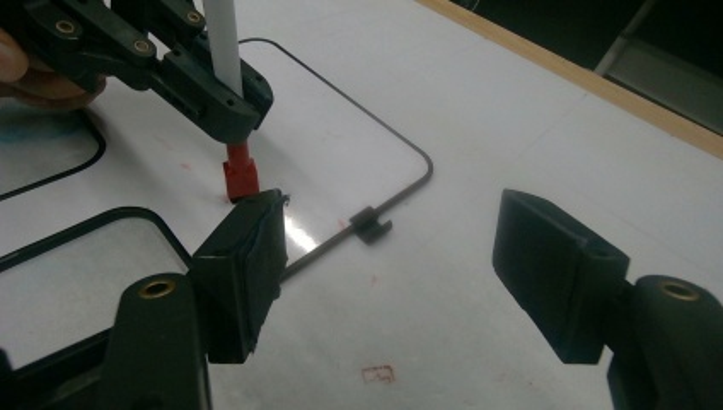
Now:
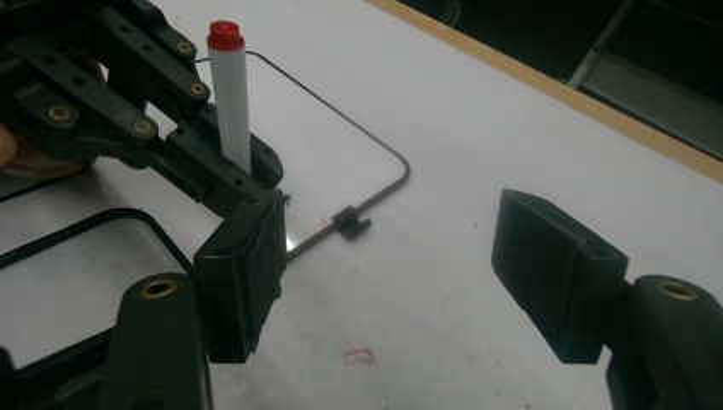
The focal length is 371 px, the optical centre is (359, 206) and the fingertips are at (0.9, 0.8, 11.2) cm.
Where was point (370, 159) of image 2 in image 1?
[391, 156]
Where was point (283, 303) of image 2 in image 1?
[297, 312]
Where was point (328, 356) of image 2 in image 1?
[345, 372]
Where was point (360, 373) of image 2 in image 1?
[379, 392]
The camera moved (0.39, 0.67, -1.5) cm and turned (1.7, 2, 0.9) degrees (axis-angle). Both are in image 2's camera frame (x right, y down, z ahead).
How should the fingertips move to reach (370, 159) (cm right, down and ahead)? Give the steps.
In image 1: (391, 156)
Lens distortion: small
Corrected for the turn = (391, 156) rotated by (-1.7, -2, -0.9) degrees = (377, 167)
Disparity in y = 167 − 159 = 8 px, too small to triangulate
Depth ≈ 26.5 cm
Right of the camera = (x − centre x) × depth / focal length = (370 − 359) × 26.5 / 371 = 0.8 cm
Down from the camera = (y − centre y) × depth / focal length = (159 − 206) × 26.5 / 371 = -3.4 cm
From the fingertips = (right, down, depth) − fingertips = (0.8, -3.4, 26.5) − (0.9, 0.8, 11.2) = (-0.1, -4.2, 15.3) cm
Is that point where the fingertips would close? no
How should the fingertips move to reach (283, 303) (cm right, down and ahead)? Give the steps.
In image 1: (297, 312)
Lens distortion: small
Corrected for the turn = (297, 312) rotated by (-1.7, -2, -0.9) degrees = (285, 326)
Disparity in y = 326 − 303 = 23 px
Pixels from centre = 326 − 206 = 120 px
Depth = (focal length × move down − pixels from centre × move ahead) / disparity = (371 × 0.67 − 120 × (-1.5)) / 23 = (248.57 − (-180)) / 23 = 428.57 / 23 = 18.6 cm
Right of the camera = (x − centre x) × depth / focal length = (283 − 359) × 18.6 / 371 = -3.8 cm
Down from the camera = (y − centre y) × depth / focal length = (303 − 206) × 18.6 / 371 = 4.9 cm
From the fingertips = (right, down, depth) − fingertips = (-3.8, 4.9, 18.6) − (0.9, 0.8, 11.2) = (-4.7, 4.1, 7.4) cm
Is that point where the fingertips would close? no
